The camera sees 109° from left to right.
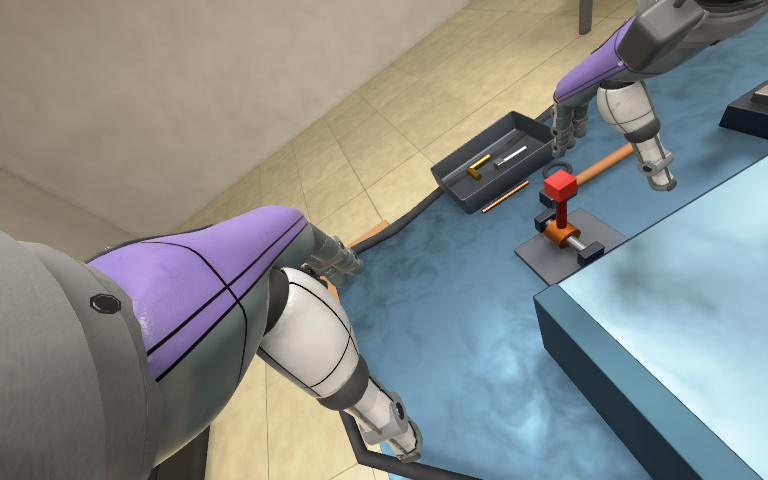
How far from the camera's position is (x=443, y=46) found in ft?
11.130

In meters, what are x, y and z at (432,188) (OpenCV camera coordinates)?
(0.366, -0.389, 2.084)

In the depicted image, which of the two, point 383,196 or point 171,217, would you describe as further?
point 171,217

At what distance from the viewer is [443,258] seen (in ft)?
2.094

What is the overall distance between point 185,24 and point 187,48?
0.737 feet

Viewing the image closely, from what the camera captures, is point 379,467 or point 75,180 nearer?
point 379,467

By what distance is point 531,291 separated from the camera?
508 mm

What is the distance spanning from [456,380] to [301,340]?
48.1cm

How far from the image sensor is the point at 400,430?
0.380ft

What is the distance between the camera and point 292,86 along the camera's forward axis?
3695 millimetres

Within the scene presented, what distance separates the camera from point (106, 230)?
3.890m

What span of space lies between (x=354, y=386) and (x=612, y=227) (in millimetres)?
592

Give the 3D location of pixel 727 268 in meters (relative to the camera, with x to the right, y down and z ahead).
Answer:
(0.310, 0.026, 0.249)

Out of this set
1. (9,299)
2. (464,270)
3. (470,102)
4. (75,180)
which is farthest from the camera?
(75,180)

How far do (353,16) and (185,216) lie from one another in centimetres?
374.2

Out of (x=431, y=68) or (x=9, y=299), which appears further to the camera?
(x=431, y=68)

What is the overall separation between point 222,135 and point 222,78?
713mm

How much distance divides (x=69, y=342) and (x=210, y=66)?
14.316ft

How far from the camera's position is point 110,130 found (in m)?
3.351

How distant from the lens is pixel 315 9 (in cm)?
328.2

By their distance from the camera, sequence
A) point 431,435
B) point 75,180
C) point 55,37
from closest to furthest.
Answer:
1. point 431,435
2. point 55,37
3. point 75,180

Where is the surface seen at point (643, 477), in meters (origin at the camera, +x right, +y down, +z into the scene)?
(0.312, 0.286, 0.332)

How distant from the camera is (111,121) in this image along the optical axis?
10.833 ft
